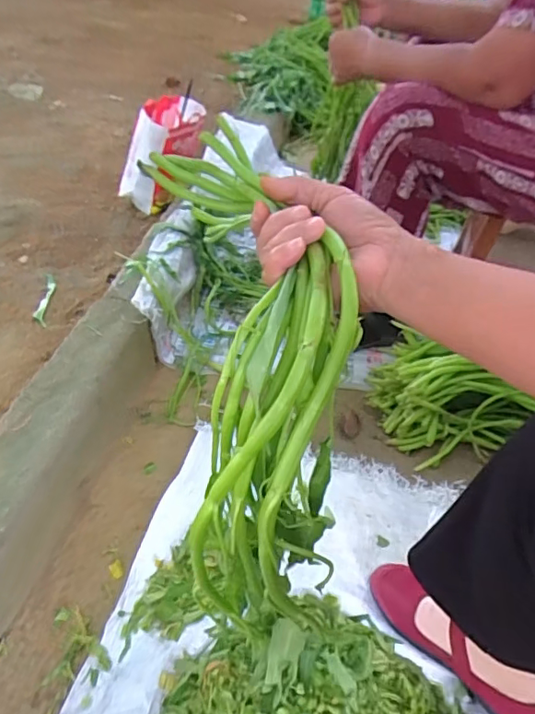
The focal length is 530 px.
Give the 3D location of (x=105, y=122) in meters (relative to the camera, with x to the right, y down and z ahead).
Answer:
(-0.467, -0.676, 1.519)

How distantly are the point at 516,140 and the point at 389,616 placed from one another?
0.657m

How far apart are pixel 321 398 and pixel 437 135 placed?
58.7 centimetres

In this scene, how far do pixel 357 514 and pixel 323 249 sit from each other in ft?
1.774

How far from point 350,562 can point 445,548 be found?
0.233 metres

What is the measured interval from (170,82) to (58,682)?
5.739ft

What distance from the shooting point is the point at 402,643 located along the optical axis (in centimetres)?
64.9

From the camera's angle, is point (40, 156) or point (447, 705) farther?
point (40, 156)

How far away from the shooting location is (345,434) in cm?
87.3

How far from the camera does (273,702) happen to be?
0.588 meters

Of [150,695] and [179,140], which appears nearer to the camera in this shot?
[150,695]

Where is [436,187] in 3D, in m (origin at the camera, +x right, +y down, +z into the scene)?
(0.254, -0.254, 0.801)

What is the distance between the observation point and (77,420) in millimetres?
719

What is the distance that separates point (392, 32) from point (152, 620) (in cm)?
103.4

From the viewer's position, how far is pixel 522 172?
2.496ft

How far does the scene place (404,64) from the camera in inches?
32.20

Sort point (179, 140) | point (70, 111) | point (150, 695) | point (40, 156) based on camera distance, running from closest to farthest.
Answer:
point (150, 695) → point (179, 140) → point (40, 156) → point (70, 111)

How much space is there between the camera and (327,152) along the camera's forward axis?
108.4cm

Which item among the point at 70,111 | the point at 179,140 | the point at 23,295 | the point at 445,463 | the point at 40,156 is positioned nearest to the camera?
the point at 445,463

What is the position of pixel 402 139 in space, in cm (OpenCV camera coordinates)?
(19.1, -30.7, 75.4)

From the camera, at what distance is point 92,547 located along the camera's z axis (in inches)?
28.83

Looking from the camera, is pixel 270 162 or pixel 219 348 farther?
pixel 270 162

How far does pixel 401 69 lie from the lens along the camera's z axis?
832 mm
